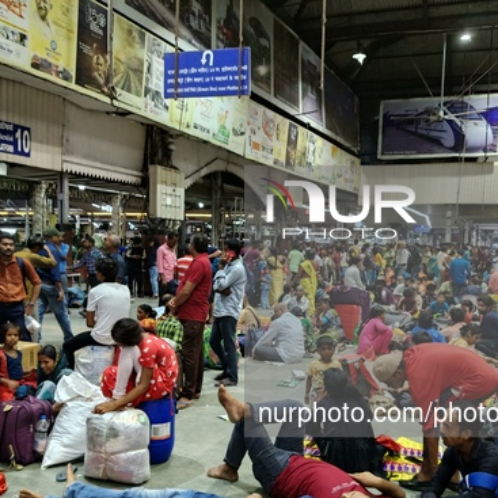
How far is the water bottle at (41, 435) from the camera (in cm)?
414.8
